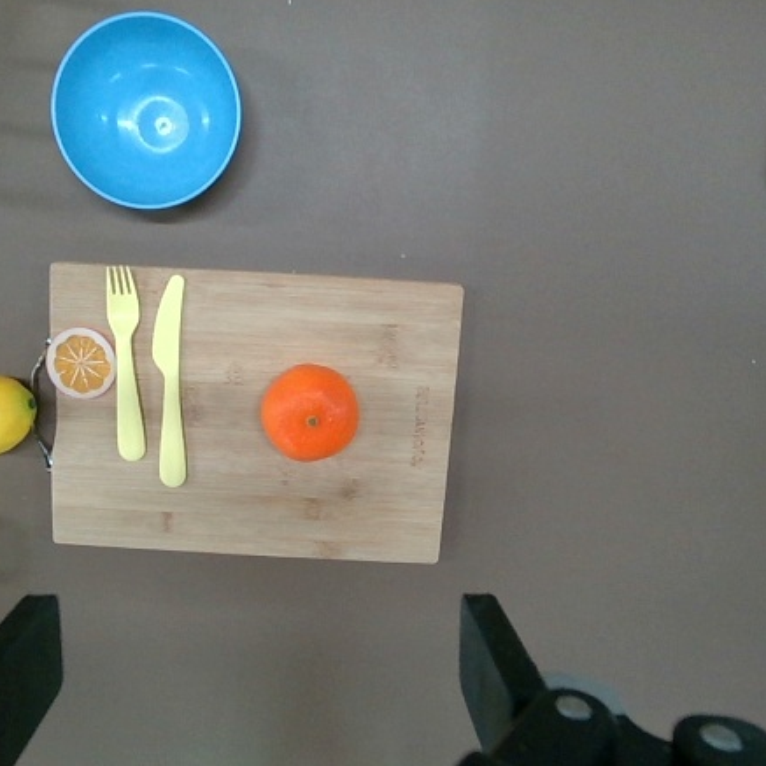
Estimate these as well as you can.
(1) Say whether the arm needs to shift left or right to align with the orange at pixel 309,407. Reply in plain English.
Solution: Relative to the end effector, the orange at pixel 309,407 falls on the right.
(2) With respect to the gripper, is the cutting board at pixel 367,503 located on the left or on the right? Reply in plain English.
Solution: To reach the cutting board, the hand has to go right.
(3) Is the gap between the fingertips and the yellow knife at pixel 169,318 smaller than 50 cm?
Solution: yes
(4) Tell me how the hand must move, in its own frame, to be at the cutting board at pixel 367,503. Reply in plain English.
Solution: In the end effector's own frame, reaching the cutting board at pixel 367,503 takes a move of 6.1 cm to the right, 10.0 cm down and 39.8 cm forward.
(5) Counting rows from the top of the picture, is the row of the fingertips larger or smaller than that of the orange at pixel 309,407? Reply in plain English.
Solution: The row number is larger for the fingertips.
